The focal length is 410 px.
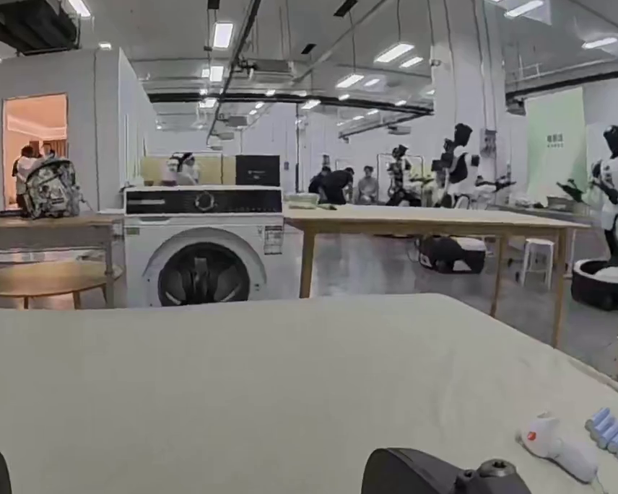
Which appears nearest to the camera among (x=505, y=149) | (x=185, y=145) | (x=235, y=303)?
(x=235, y=303)

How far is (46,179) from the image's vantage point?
4.753 ft

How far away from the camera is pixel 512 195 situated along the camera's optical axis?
4907mm

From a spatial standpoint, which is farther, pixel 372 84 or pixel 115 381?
pixel 372 84

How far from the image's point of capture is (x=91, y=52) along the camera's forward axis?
5348mm

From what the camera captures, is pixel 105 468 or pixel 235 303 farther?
pixel 235 303

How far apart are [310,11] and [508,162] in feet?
17.996

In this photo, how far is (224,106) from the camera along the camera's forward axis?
813.0cm

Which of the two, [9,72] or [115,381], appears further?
[9,72]

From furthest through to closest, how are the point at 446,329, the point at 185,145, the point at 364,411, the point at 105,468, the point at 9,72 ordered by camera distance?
the point at 185,145
the point at 9,72
the point at 446,329
the point at 364,411
the point at 105,468

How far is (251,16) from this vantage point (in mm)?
6152

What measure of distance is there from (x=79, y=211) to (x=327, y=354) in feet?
4.320

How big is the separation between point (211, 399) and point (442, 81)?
7.205 metres

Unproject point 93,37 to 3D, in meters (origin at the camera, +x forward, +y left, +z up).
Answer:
(7.334, 4.374, 4.733)

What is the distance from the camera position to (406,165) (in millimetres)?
6923

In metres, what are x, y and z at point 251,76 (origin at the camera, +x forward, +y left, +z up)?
(8.385, 1.078, 3.684)

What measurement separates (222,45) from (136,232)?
6.637 m

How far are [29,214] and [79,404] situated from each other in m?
1.420

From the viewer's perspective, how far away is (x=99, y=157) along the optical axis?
18.540 ft

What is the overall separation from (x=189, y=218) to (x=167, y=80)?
7.935 meters

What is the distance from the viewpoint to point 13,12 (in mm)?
3757

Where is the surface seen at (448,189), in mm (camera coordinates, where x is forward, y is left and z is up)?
(4411, -1554, 622)

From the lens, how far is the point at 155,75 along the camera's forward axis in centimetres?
798.8
